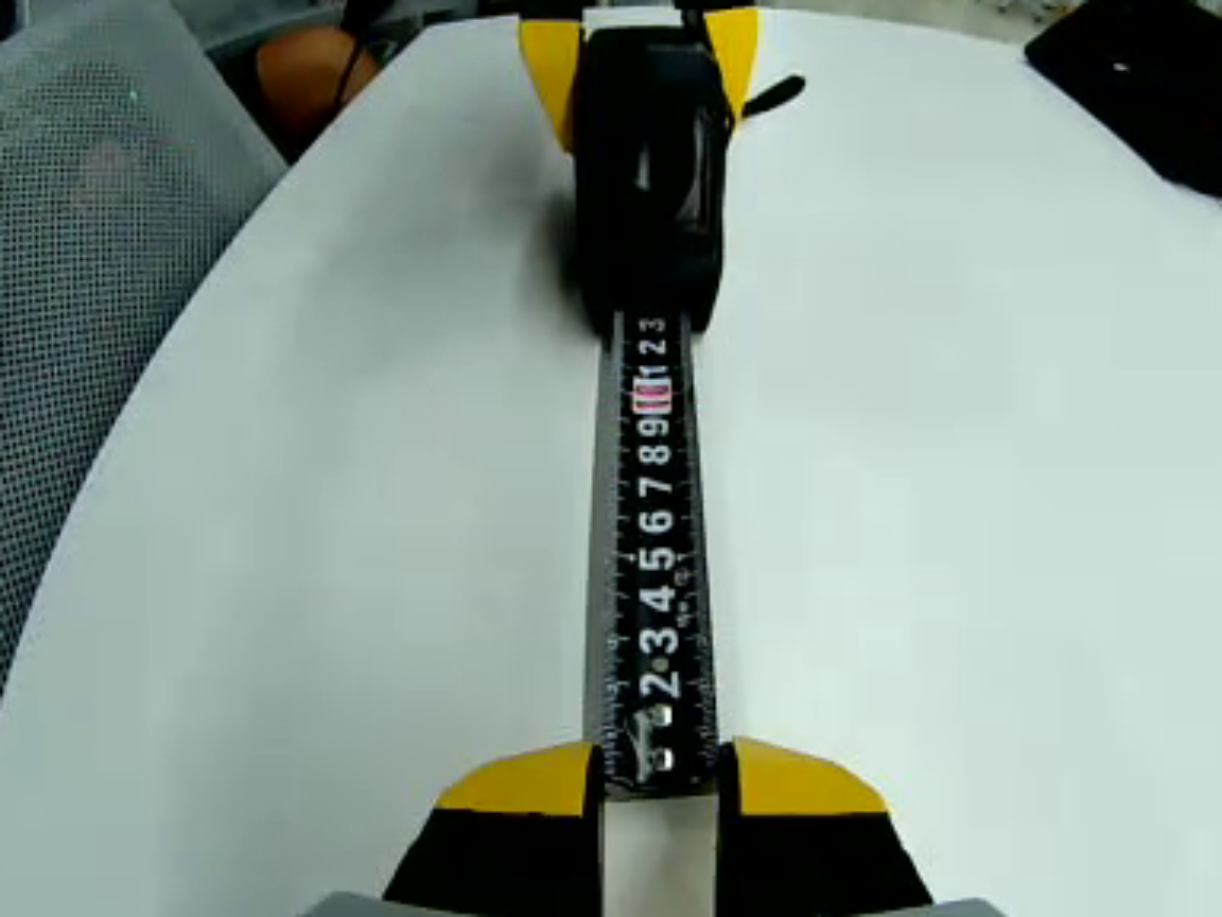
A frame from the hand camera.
Tell me the width of the tape measure seen at (650, 597) in the real world.
Answer: 1.0 inches
